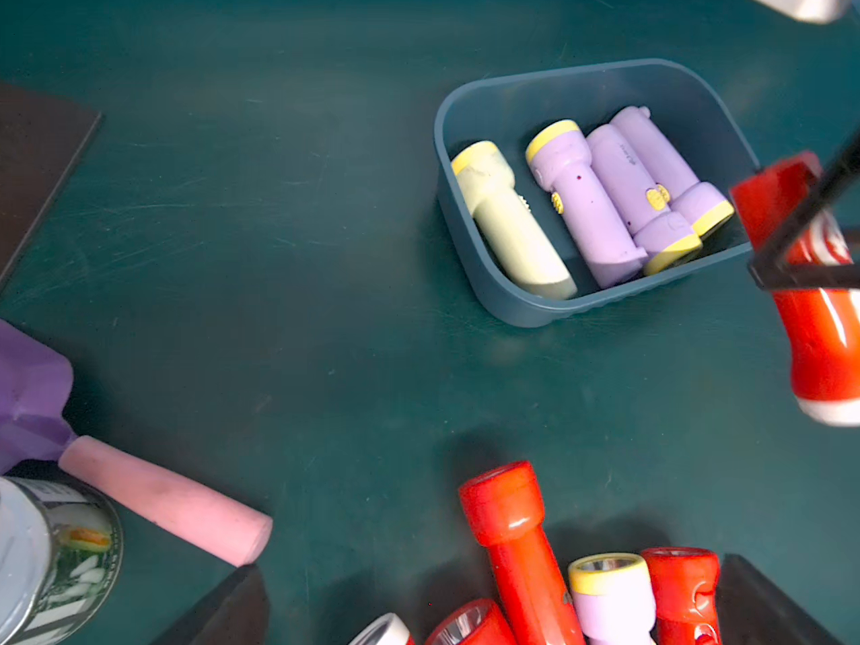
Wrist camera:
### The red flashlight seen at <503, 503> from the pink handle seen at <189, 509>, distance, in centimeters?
15.6

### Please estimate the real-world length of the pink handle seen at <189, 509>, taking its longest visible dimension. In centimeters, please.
10.3

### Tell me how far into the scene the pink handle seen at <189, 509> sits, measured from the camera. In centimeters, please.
22.0

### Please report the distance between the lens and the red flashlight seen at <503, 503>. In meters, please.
0.243

